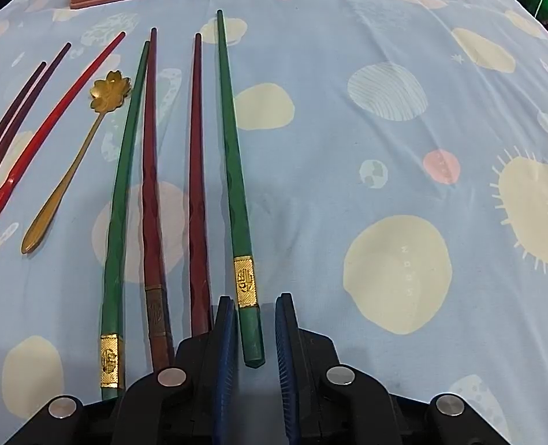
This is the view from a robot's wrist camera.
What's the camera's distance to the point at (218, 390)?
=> 76 millimeters
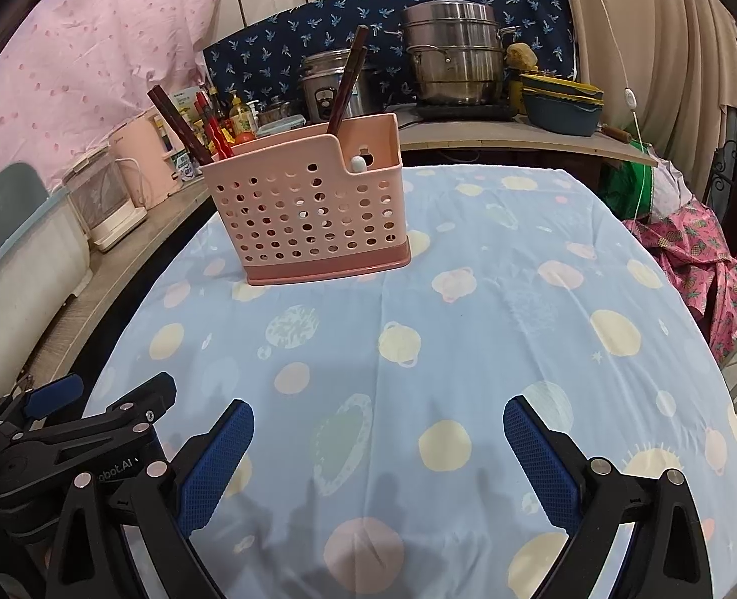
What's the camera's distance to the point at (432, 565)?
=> 121 millimeters
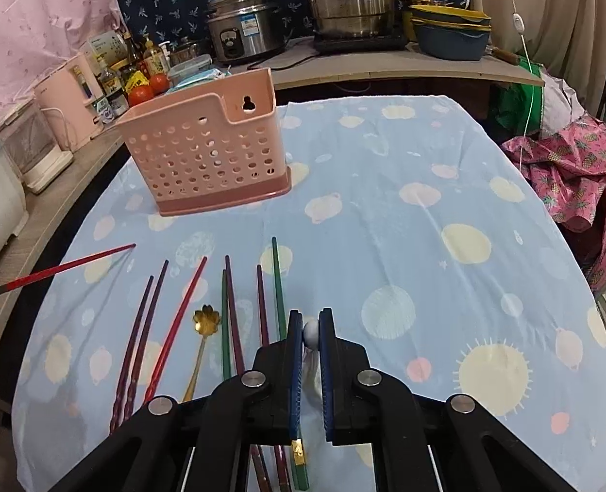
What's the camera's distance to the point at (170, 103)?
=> 317 millimeters
